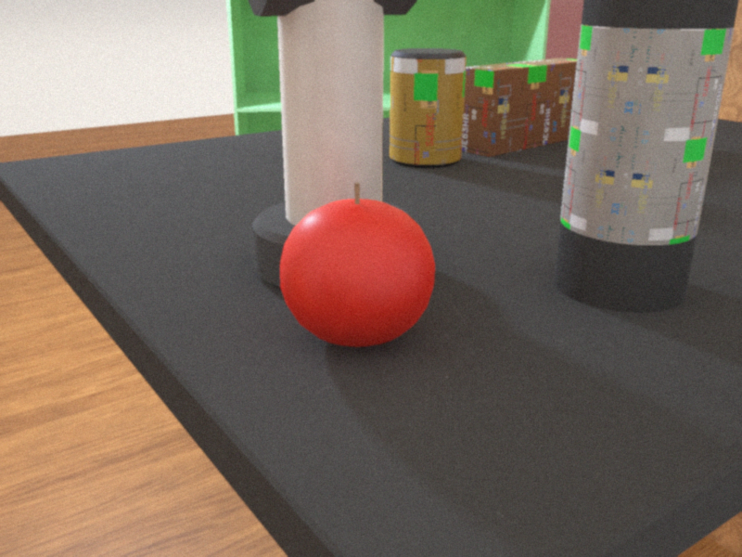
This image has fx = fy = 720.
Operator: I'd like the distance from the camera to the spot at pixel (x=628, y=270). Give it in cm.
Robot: 39.7 cm
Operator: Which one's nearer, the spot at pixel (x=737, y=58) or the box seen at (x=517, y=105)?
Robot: The box seen at (x=517, y=105)
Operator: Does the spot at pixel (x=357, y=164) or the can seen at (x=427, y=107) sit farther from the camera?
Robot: The can seen at (x=427, y=107)
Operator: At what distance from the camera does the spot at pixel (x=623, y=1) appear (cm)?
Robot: 35.5 cm
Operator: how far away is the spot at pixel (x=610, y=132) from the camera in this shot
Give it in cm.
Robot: 37.7 cm
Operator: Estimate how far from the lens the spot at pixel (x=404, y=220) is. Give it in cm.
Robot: 34.6 cm
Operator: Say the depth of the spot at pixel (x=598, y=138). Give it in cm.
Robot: 38.3 cm
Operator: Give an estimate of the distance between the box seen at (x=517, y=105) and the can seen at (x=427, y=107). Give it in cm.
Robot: 13.2 cm
